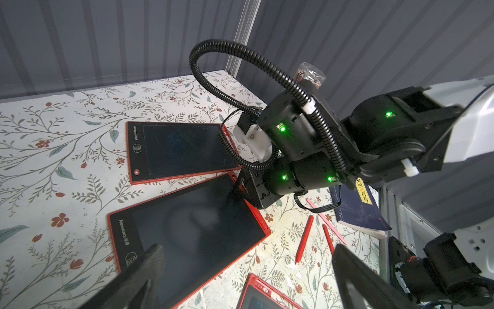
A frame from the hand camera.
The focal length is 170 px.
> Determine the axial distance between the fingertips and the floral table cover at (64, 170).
6.3 in
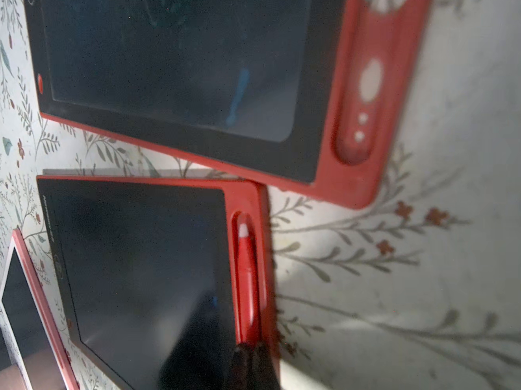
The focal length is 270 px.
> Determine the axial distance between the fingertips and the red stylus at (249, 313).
0.2 in
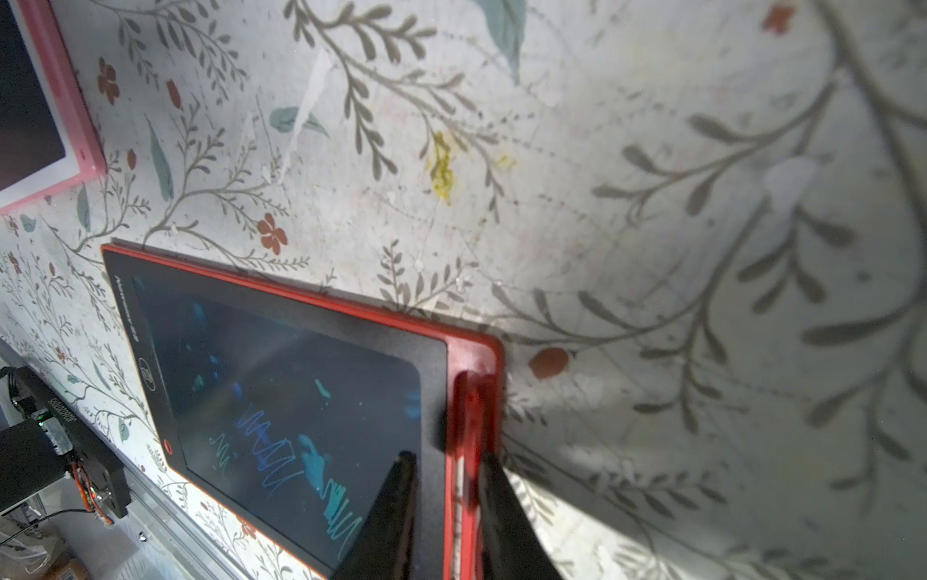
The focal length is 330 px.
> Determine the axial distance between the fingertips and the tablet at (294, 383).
1.4 in
